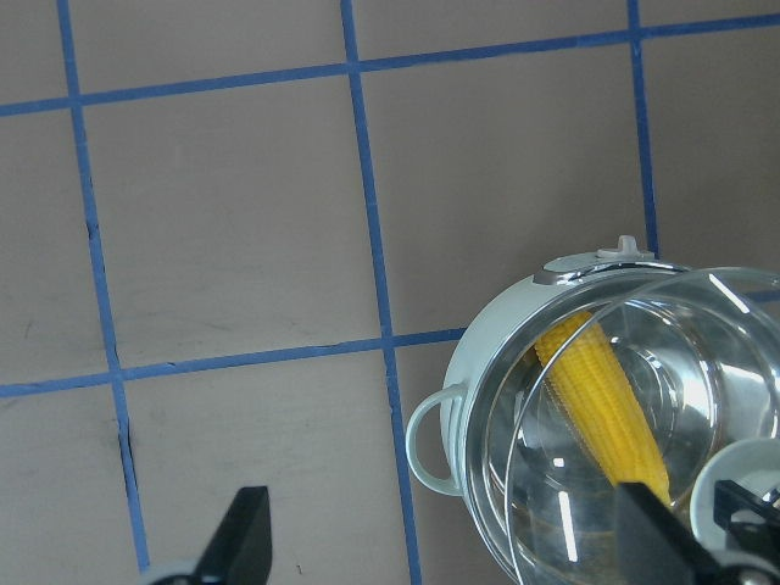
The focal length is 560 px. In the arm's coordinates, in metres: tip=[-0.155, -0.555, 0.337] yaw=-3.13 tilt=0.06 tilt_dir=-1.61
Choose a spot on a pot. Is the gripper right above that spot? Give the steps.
Pot: pixel (695, 352)
Going straight down, the gripper lands at: (406, 343)
Error right in the picture ≈ 0.228 m
Error up in the picture ≈ -0.003 m
Picture right, in the arm's axes = (cos(yaw), sin(yaw)) = (cos(-3.13), sin(-3.13)) = (-1.000, -0.012)
Picture up, in the arm's axes = (-sin(yaw), cos(yaw)) = (0.012, -1.000)
Move = error right × picture right + error up × picture up = 0.228 × (-1.000, -0.012) + (-0.003) × (0.012, -1.000) = (-0.228, 0.000) m
New position = tip + move = (-0.155, -0.555) + (-0.228, 0.000) = (-0.383, -0.555) m
Distance to move = √((-0.228)² + 0.000²) = 0.228 m
Lined up (within 0.02 m)? 0.228 ≥ 0.02, so no
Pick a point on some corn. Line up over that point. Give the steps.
Corn: pixel (591, 386)
Going straight down, the gripper lands at: (406, 343)
Error right in the picture ≈ 0.130 m
Error up in the picture ≈ -0.021 m
Picture right, in the arm's axes = (cos(yaw), sin(yaw)) = (cos(-3.13), sin(-3.13)) = (-1.000, -0.012)
Picture up, in the arm's axes = (-sin(yaw), cos(yaw)) = (0.012, -1.000)
Move = error right × picture right + error up × picture up = 0.130 × (-1.000, -0.012) + (-0.021) × (0.012, -1.000) = (-0.130, 0.019) m
New position = tip + move = (-0.155, -0.555) + (-0.130, 0.019) = (-0.285, -0.536) m
Distance to move = √((-0.130)² + 0.019²) = 0.131 m
Already lined up (within 0.02 m)? 0.131 ≥ 0.02, so no
